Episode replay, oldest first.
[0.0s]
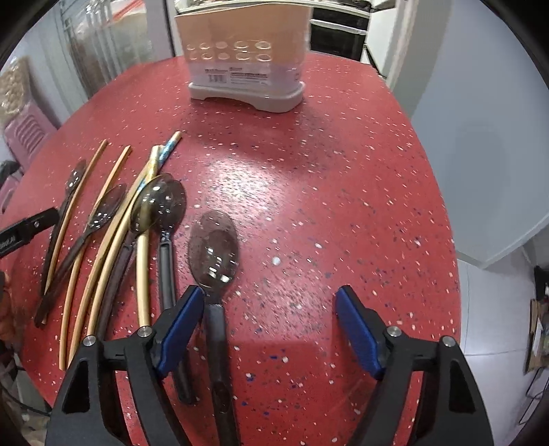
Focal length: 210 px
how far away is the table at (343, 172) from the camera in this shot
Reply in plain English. Its depth is about 0.179 metres.
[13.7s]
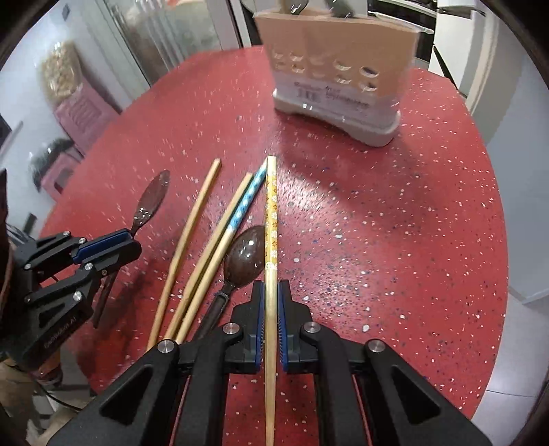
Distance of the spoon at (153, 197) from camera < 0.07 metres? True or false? false
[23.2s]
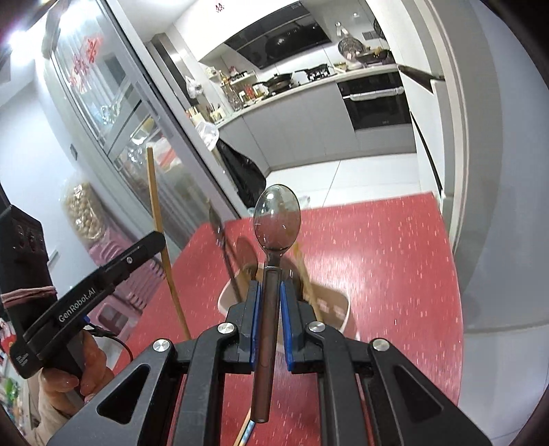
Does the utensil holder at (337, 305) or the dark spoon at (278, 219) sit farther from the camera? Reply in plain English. The utensil holder is more distant.
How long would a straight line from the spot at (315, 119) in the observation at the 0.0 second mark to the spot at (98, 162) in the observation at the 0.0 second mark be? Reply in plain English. I'd say 0.282 metres.
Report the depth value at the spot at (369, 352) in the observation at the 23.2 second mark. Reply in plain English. It's 0.064 metres away.
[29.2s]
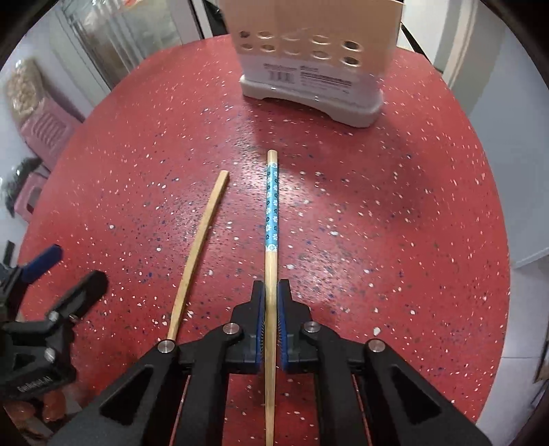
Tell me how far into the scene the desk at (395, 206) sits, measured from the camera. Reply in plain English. Its depth is about 0.140 metres.
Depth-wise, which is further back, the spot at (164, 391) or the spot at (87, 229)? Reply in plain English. the spot at (87, 229)
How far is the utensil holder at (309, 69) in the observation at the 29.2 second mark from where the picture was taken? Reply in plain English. Looks like 0.137 metres.
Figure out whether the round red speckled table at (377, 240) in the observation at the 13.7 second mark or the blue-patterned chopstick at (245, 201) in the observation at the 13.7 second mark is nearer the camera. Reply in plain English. Looks like the round red speckled table.
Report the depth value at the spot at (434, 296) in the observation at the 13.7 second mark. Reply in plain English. 0.123 metres.
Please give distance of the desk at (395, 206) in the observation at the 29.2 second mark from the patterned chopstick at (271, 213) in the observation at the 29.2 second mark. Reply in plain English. They're about 0.095 metres apart.
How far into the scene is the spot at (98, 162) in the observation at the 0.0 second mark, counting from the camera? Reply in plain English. Somewhere near 0.196 metres.
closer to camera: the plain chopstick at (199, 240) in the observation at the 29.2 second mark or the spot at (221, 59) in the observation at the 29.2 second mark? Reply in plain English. Looks like the plain chopstick at (199, 240) in the observation at the 29.2 second mark.
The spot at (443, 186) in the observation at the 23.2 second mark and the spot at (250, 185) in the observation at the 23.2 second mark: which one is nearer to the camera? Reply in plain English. It looks like the spot at (443, 186) in the observation at the 23.2 second mark is nearer.
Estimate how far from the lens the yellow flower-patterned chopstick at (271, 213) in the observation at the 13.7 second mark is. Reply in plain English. I'd say 0.140 metres.
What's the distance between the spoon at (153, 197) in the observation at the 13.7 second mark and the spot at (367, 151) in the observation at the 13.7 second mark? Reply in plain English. 0.211 metres or so.
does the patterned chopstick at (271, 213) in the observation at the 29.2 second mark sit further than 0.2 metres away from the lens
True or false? false
